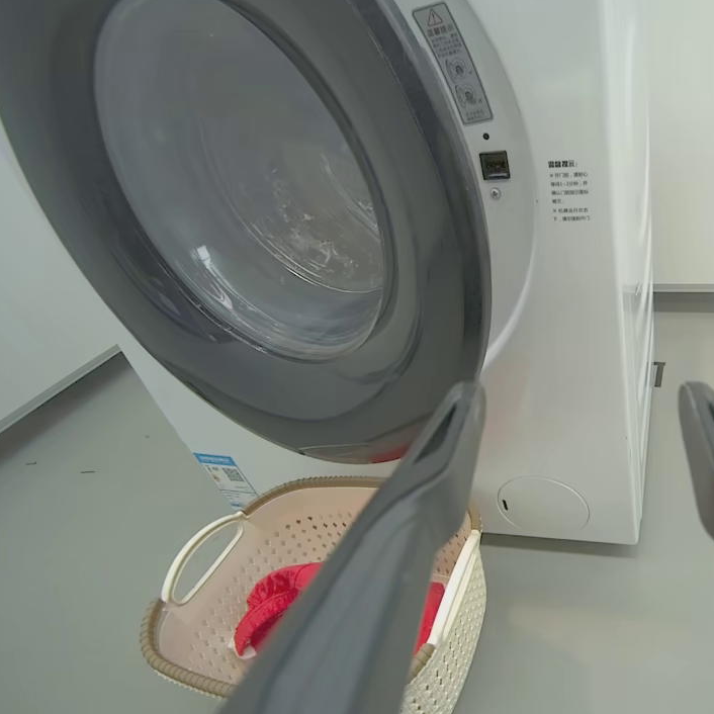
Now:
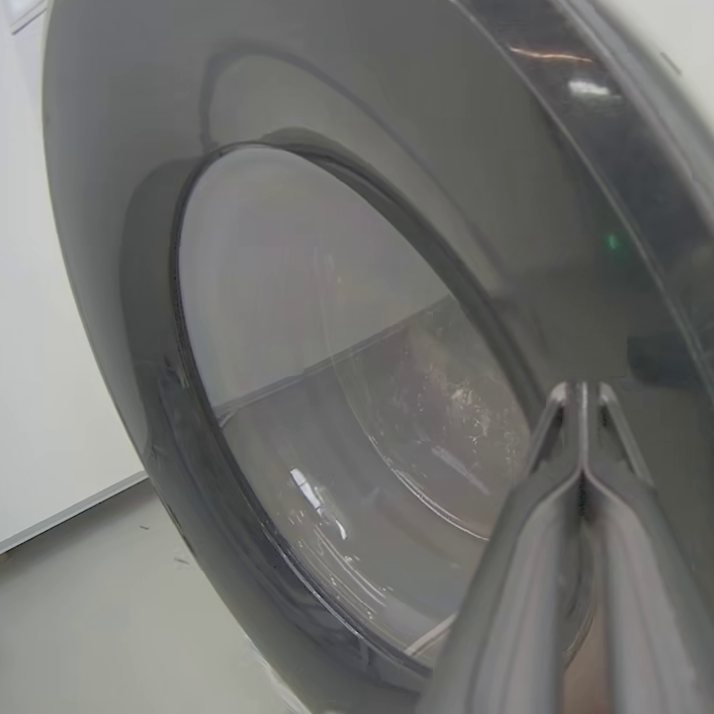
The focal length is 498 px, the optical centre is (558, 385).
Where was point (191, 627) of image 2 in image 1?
[107, 501]
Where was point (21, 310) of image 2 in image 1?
out of view
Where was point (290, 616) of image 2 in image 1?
[230, 349]
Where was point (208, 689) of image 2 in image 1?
[147, 528]
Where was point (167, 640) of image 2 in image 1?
[88, 515]
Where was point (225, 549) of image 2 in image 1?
[165, 317]
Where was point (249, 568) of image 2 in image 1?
[189, 325]
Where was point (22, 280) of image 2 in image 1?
out of view
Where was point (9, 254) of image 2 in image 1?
out of view
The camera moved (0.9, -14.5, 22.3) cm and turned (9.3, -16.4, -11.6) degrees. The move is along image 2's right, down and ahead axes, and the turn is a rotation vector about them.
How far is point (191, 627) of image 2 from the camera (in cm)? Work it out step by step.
In image 1: (107, 501)
Lens distortion: too large to triangulate
Estimated depth ~ 68.5 cm
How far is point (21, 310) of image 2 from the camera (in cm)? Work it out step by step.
In image 1: out of view, so can't triangulate
Estimated depth ~ 70.8 cm
